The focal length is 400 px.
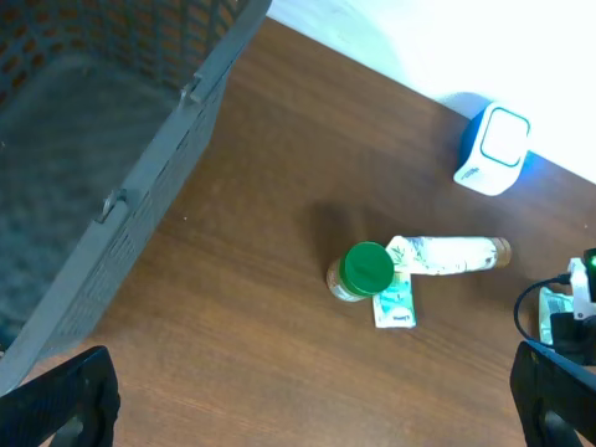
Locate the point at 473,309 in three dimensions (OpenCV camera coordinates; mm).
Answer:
(269, 132, 603)

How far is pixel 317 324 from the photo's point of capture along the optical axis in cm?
54.6

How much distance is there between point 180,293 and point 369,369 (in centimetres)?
27.0

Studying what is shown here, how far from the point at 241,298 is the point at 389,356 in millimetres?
219

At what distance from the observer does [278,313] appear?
0.540 m

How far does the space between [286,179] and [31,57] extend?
1.203 feet

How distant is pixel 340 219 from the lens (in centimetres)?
60.3

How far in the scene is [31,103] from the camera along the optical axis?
0.546 meters

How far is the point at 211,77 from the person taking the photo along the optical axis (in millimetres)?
308

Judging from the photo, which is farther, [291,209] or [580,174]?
[580,174]

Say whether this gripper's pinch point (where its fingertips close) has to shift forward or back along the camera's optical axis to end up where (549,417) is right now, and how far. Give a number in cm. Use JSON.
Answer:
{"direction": "back", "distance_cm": 1.8}

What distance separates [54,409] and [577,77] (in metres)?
0.736

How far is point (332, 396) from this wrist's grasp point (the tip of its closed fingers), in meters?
0.470

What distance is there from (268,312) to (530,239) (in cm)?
46.7

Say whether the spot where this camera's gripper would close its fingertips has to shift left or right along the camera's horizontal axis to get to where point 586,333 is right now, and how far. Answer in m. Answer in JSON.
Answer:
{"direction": "right", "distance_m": 0.328}

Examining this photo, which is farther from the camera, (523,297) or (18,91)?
(523,297)

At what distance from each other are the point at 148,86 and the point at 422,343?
21.20 inches

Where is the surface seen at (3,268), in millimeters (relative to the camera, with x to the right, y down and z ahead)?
(-341, 53, 479)

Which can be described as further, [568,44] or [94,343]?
[568,44]

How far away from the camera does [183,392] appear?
0.487 m

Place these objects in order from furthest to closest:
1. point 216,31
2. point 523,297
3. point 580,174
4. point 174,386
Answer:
point 580,174 → point 523,297 → point 174,386 → point 216,31

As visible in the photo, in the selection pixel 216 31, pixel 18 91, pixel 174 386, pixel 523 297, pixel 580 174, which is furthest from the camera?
pixel 580 174

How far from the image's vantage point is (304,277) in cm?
56.4

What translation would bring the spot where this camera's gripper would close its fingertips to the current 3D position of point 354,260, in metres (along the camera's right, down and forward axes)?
(0.067, 0.012, 0.405)

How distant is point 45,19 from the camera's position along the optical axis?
518 mm

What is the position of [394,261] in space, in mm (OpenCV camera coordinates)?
(135, 53, 559)

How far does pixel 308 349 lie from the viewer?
534mm
